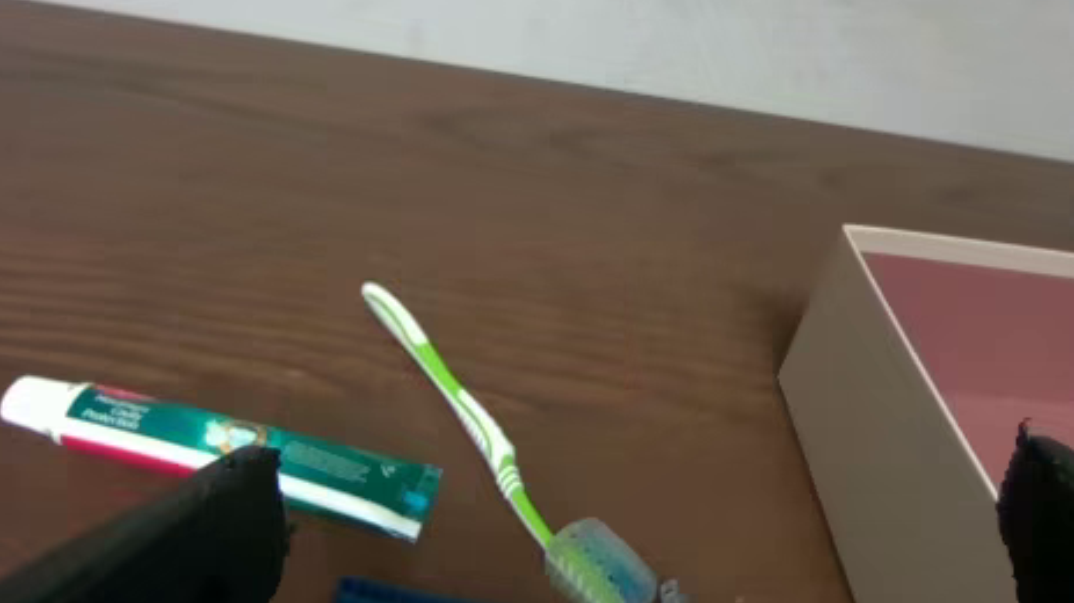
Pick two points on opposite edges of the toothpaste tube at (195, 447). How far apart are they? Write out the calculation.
True size ≈ 14.6 cm
Edge pixels: (4, 399), (427, 505)
Apparent size = sqrt((427 - 4)^2 + (505 - 399)^2) = 436 px
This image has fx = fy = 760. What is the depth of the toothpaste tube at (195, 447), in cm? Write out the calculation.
Depth = focal length * true size / apparent size = 760 * 14.6 / 436 = 25.4 cm
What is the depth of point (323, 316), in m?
0.340
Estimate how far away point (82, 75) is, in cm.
46.7
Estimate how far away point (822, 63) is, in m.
0.627
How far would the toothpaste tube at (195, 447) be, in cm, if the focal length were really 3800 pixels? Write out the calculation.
Depth = focal length * true size / apparent size = 3800 * 14.6 / 436 = 127.2 cm
